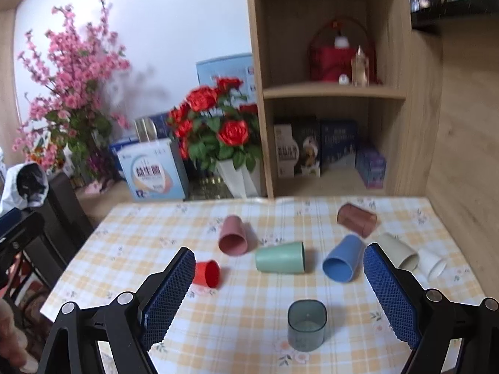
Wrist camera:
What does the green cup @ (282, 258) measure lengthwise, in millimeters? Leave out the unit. 106
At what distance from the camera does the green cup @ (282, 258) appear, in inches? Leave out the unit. 18
